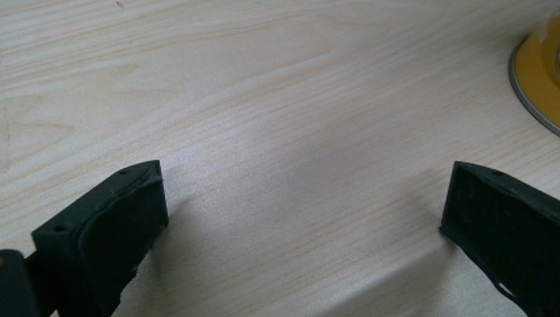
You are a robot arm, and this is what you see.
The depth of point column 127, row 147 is 11.2 cm.
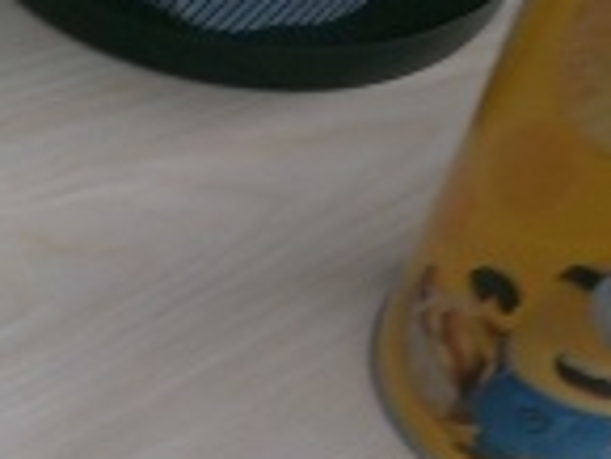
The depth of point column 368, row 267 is 23.1 cm.
